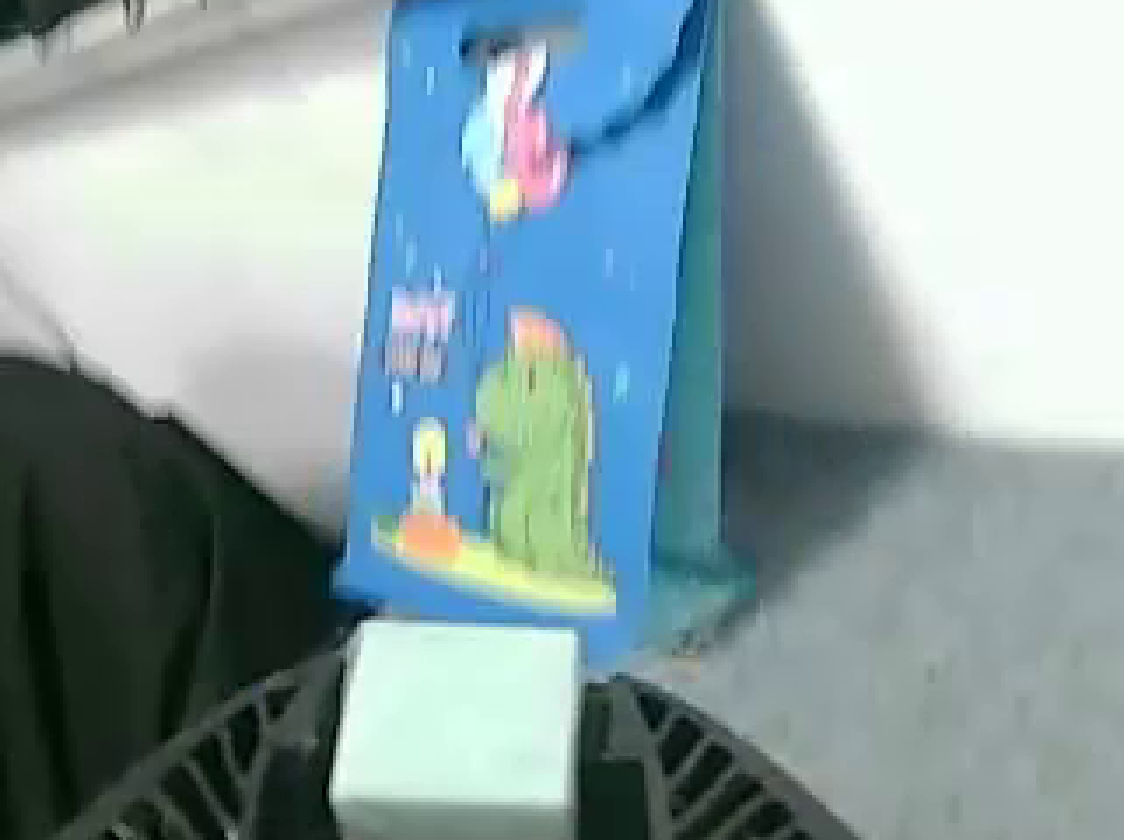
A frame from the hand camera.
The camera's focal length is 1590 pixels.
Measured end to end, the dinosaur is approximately 10.2 cm.
